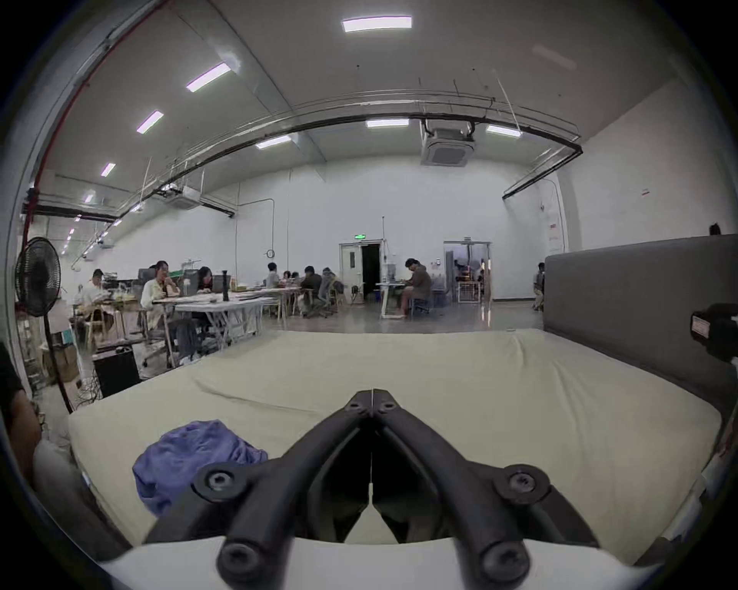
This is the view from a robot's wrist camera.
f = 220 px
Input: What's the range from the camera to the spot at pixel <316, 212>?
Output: approx. 725.6 centimeters
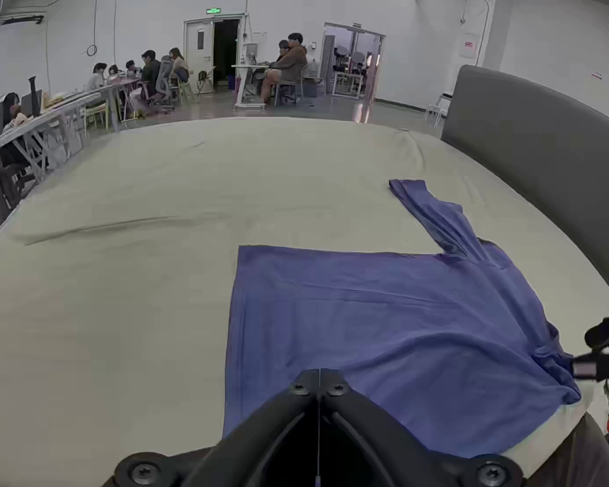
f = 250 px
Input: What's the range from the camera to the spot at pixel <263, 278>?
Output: approx. 35.0 centimeters
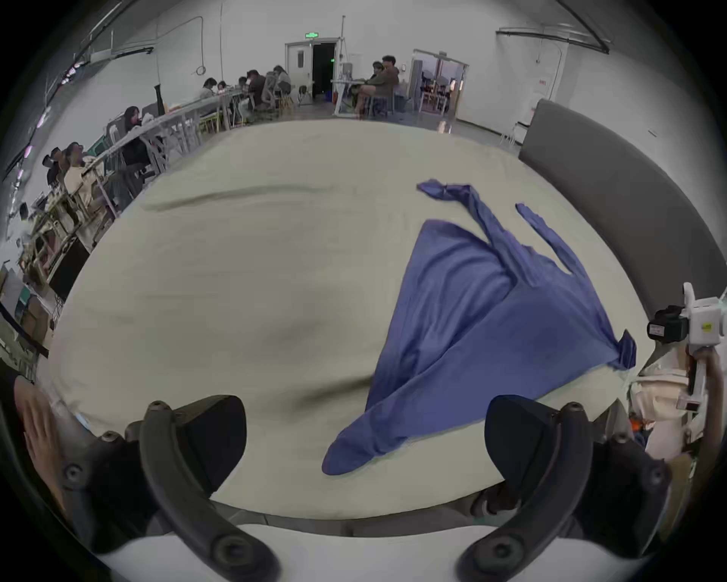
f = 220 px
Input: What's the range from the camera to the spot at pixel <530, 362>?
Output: approx. 23.4 centimeters
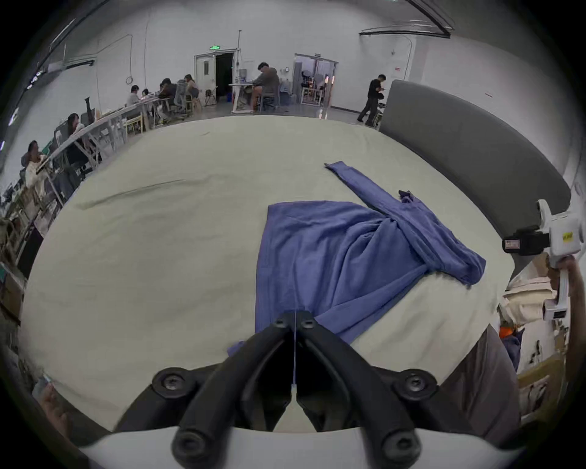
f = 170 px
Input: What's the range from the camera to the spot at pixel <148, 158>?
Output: approx. 48.1 centimeters
